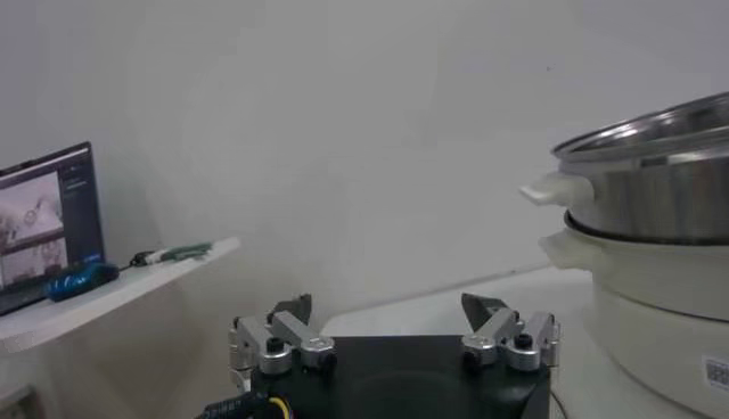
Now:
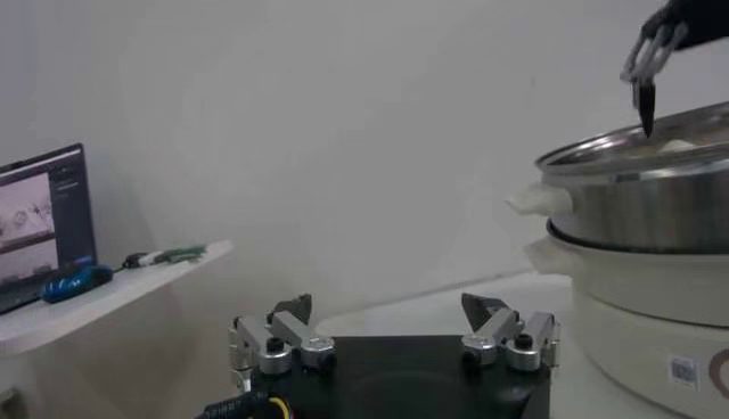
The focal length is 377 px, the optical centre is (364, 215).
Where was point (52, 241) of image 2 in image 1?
[62, 240]
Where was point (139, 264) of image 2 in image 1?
[146, 262]
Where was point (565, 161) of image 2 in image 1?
[584, 148]
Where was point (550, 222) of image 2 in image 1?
[568, 213]
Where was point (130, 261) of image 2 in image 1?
[137, 259]
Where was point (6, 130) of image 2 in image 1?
[17, 130]
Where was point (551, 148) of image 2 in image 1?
[569, 137]
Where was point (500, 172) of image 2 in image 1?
[514, 165]
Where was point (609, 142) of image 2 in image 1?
[632, 130]
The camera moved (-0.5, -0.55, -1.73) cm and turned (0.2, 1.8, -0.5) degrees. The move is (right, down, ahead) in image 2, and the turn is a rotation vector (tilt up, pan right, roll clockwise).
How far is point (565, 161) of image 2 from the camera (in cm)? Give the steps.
Same point in image 1: (584, 148)
Lens distortion: small
With the camera's turn undone = (584, 148) rotated by (-0.2, -1.8, 0.5) degrees = (569, 152)
Shift in y = 152 − 161 = -9 px, too small to triangulate
Depth ≈ 43.9 cm
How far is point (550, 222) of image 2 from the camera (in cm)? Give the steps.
Same point in image 1: (568, 213)
Lens distortion: small
With the camera's turn undone = (568, 213) rotated by (-0.2, -1.8, 0.5) degrees = (553, 216)
Shift in y = 216 − 222 = -6 px, too small to triangulate
Depth ≈ 38.9 cm
